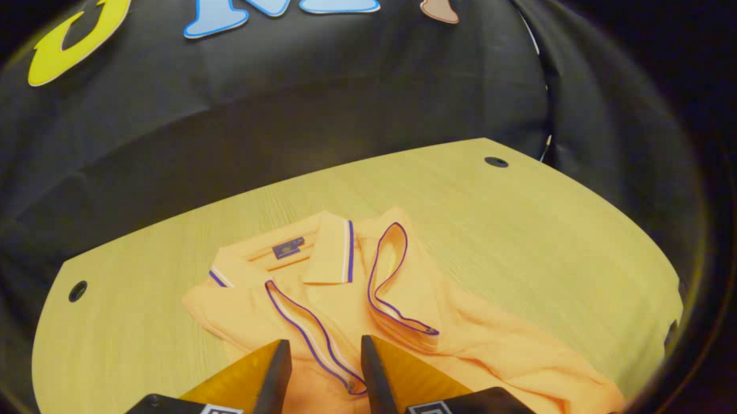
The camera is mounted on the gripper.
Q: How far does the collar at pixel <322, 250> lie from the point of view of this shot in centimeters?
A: 28.7 cm
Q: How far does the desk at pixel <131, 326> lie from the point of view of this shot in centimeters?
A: 17.3 cm
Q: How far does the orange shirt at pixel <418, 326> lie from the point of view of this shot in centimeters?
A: 16.7 cm
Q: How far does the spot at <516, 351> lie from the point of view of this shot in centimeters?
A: 15.4 cm
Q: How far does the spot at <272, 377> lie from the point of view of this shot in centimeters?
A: 8.3 cm
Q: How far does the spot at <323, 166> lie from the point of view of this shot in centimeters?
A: 52.2 cm
